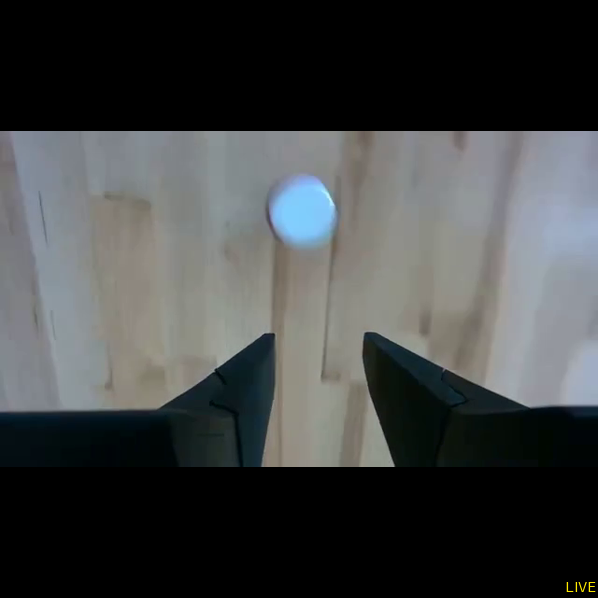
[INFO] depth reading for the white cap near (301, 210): 13 centimeters
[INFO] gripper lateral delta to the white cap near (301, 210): Left by 1 centimeter
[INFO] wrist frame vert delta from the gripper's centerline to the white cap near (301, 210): Up by 4 centimeters
